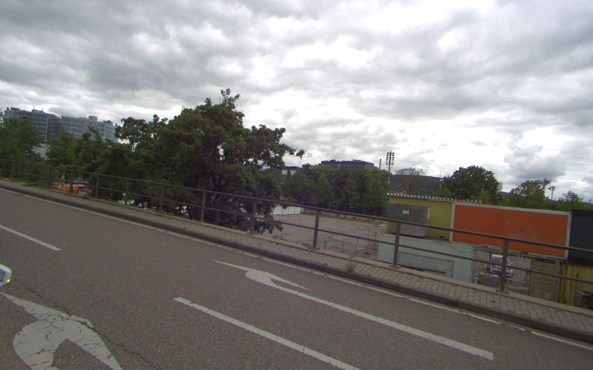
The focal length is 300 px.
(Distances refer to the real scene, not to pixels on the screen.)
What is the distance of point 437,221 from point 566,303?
8.27 metres

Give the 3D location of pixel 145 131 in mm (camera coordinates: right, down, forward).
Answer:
(-7988, -3103, 15987)

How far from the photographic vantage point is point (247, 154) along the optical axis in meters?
13.3

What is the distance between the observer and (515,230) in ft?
60.4

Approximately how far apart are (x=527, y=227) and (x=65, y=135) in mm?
75276

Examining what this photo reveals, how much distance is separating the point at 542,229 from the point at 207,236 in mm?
19331

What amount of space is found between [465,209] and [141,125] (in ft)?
64.7

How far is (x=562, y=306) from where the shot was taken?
17.2 meters

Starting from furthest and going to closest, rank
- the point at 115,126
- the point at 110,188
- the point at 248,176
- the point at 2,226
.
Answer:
the point at 115,126, the point at 110,188, the point at 248,176, the point at 2,226

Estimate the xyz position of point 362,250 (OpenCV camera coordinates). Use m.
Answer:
(6.98, 5.98, 33.08)

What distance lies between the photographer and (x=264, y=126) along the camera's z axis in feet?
50.9

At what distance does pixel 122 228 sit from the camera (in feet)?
27.6

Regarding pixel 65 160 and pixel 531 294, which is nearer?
pixel 531 294

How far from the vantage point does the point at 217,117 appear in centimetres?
1188

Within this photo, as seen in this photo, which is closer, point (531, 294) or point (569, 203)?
point (531, 294)

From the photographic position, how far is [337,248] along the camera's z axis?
1294 inches

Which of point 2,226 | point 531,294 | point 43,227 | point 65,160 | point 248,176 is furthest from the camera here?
point 65,160

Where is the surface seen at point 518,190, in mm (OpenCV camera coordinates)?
(48914, -586, 67606)

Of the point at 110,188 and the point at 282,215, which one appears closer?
the point at 110,188

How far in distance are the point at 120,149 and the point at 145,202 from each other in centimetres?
241

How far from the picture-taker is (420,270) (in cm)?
1977

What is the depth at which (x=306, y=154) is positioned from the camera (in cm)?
1553

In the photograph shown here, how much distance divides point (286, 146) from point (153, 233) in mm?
8783
